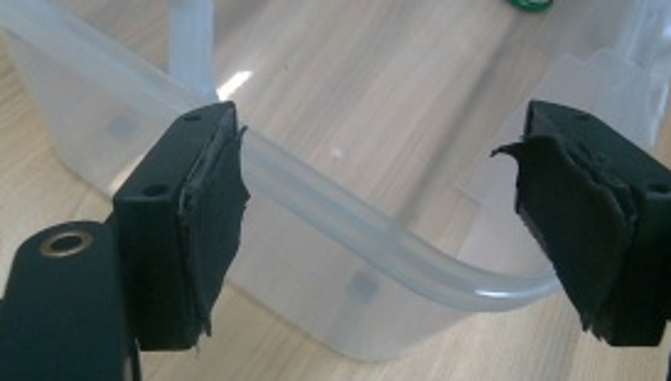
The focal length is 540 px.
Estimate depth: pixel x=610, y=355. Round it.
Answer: approx. 0.23 meters
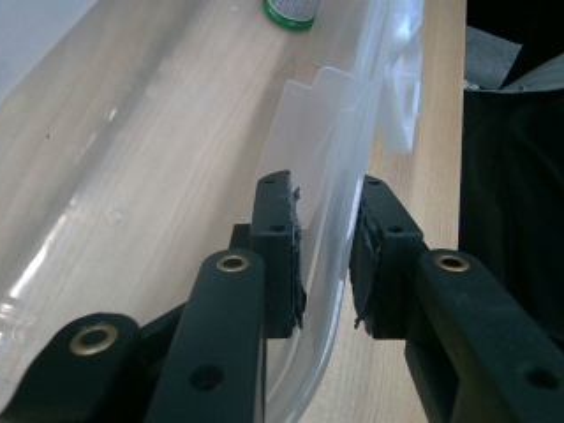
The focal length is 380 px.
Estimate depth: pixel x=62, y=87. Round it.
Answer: approx. 0.20 meters
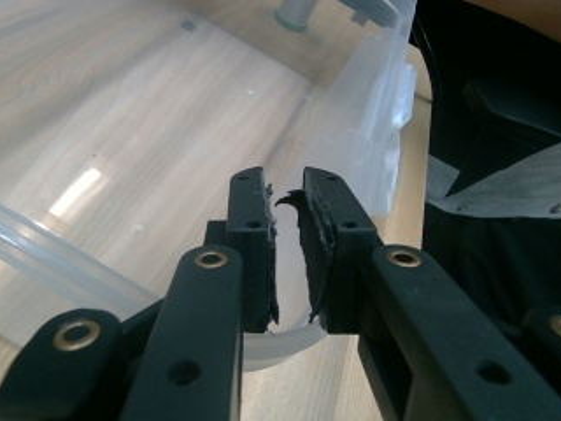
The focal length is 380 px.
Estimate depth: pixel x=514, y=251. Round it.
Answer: approx. 0.30 meters
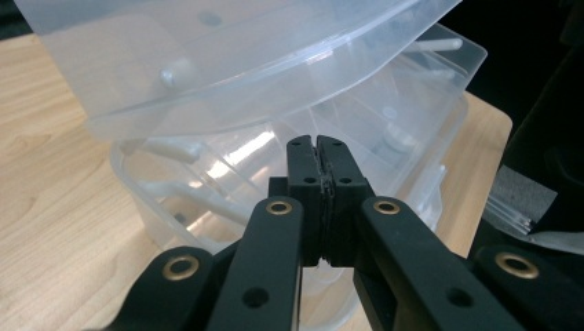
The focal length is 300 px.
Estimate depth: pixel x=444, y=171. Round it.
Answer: approx. 0.25 meters
